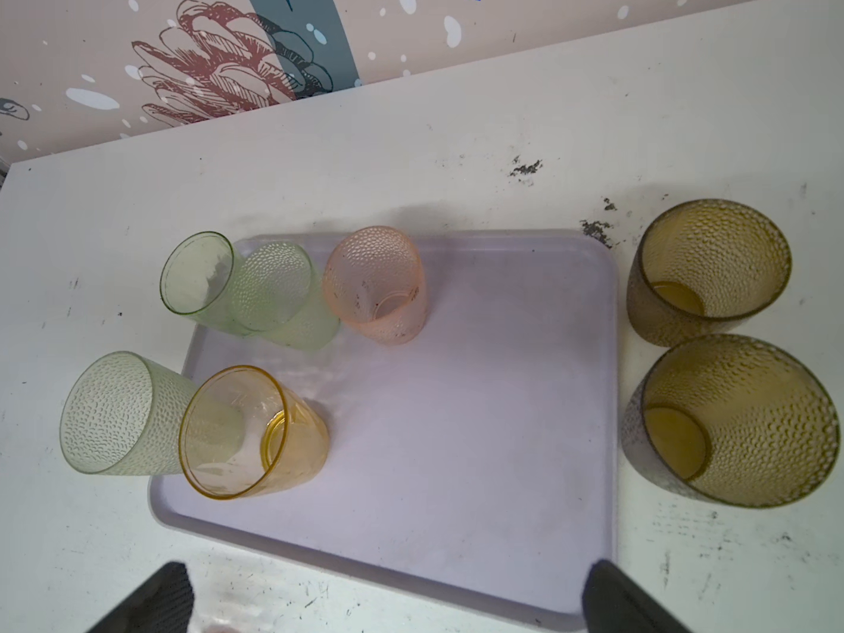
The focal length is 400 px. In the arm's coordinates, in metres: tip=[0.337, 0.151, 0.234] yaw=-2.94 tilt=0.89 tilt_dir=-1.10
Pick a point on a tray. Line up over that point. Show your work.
Tray: pixel (459, 499)
Where the gripper would land: (480, 539)
Error right in the picture ≈ -0.013 m
Error up in the picture ≈ 0.026 m
Picture right, in the arm's axes = (cos(yaw), sin(yaw)) = (cos(-2.94), sin(-2.94)) = (-0.980, -0.200)
Picture up, in the arm's axes = (-sin(yaw), cos(yaw)) = (0.200, -0.980)
Move = error right × picture right + error up × picture up = -0.013 × (-0.980, -0.200) + 0.026 × (0.200, -0.980) = (0.018, -0.023) m
New position = tip + move = (0.337, 0.151) + (0.018, -0.023) = (0.355, 0.128) m
Distance to move = √(0.018² + (-0.023)²) = 0.029 m
Lined up before the move (within 0.02 m)? 0.029 ≥ 0.02, so no
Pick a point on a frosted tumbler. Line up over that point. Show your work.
Frosted tumbler: pixel (125, 403)
Where the gripper would land: (480, 539)
Error right in the picture ≈ -0.264 m
Error up in the picture ≈ 0.097 m
Picture right, in the arm's axes = (cos(yaw), sin(yaw)) = (cos(-2.94), sin(-2.94)) = (-0.980, -0.200)
Picture up, in the arm's axes = (-sin(yaw), cos(yaw)) = (0.200, -0.980)
Move = error right × picture right + error up × picture up = -0.264 × (-0.980, -0.200) + 0.097 × (0.200, -0.980) = (0.278, -0.042) m
New position = tip + move = (0.337, 0.151) + (0.278, -0.042) = (0.615, 0.109) m
Distance to move = √(0.278² + (-0.042)²) = 0.281 m
Lined up before the move (within 0.02 m)? 0.281 ≥ 0.02, so no
